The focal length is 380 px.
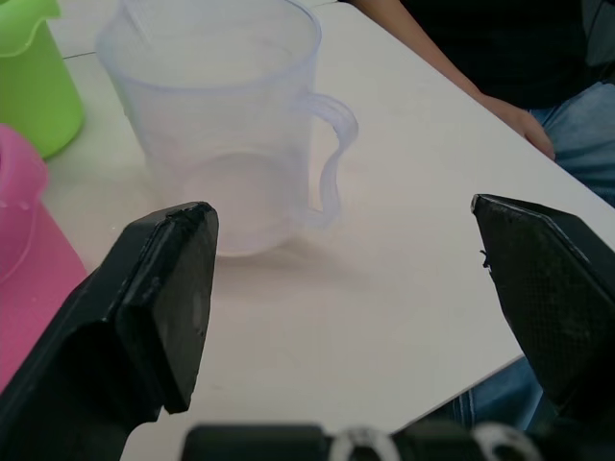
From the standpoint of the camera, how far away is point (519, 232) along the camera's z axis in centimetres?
7.6

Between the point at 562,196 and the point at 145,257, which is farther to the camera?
the point at 562,196

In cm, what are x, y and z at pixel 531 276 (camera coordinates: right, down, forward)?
(4.3, 0.9, 7.1)

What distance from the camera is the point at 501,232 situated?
8.4 cm

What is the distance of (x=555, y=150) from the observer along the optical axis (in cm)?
59.4

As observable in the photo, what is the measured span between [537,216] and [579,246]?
0.01m

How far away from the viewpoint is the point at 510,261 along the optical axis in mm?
79

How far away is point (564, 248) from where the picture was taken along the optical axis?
0.207ft

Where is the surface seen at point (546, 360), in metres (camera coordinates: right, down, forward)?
(0.043, 0.024, 0.067)

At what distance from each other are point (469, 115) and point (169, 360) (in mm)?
329

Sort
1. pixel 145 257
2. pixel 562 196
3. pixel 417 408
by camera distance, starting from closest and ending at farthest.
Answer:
pixel 145 257 → pixel 417 408 → pixel 562 196

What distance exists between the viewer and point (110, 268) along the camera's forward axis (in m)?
0.06

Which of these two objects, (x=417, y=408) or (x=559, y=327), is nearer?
(x=559, y=327)

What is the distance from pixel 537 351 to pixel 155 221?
0.249 feet

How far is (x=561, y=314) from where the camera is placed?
0.06 metres

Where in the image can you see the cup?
(226,125)

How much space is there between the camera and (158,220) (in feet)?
0.24
